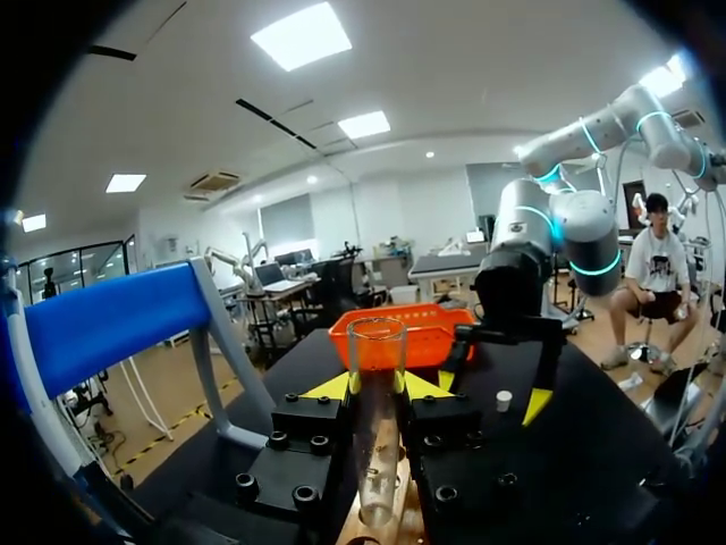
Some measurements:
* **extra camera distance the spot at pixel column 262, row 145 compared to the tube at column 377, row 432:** 252.7 cm.
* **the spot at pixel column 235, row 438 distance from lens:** 26.1 cm.
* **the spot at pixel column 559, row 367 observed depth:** 32.4 cm.
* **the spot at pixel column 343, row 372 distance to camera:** 47.3 cm.
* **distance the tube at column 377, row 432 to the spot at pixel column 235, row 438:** 31.3 cm.
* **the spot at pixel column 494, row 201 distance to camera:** 455.5 cm.
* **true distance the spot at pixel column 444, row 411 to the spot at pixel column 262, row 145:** 355.4 cm.
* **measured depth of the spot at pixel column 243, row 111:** 170.8 cm.
